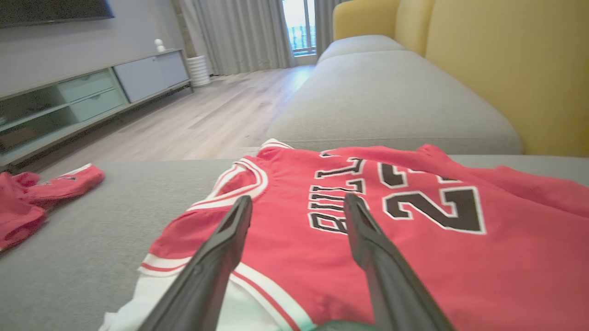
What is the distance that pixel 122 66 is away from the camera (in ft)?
6.225

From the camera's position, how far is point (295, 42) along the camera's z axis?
331.7 cm

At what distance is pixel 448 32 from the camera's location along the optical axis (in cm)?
88.1

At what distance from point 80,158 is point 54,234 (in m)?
1.757

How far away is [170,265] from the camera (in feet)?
0.634

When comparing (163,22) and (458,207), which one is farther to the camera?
(163,22)

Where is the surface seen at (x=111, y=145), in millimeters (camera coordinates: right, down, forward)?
(-1362, -286, 1643)

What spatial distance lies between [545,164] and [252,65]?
12.504 feet

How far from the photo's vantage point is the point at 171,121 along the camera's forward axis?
192.0 centimetres

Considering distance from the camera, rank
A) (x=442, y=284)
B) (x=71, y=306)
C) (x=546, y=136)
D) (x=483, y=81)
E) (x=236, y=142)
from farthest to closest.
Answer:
(x=236, y=142), (x=483, y=81), (x=546, y=136), (x=71, y=306), (x=442, y=284)

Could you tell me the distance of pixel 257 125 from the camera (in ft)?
5.084

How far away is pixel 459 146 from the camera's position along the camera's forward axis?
421 mm

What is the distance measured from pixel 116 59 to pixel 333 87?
2.619 metres

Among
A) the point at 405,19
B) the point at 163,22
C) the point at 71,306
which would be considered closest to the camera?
the point at 71,306

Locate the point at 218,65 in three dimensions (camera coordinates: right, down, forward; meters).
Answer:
(-1.220, -1.882, 3.574)

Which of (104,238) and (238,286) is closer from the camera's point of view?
(238,286)

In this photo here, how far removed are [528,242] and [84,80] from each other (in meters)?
2.452

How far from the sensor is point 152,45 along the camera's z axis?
8.482 ft

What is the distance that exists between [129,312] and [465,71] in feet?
3.239

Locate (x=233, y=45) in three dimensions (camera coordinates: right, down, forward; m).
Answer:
(-0.925, -2.090, 3.369)

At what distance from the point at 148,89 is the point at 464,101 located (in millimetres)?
2559

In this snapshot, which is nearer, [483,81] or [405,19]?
[483,81]

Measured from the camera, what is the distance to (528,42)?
43.6cm
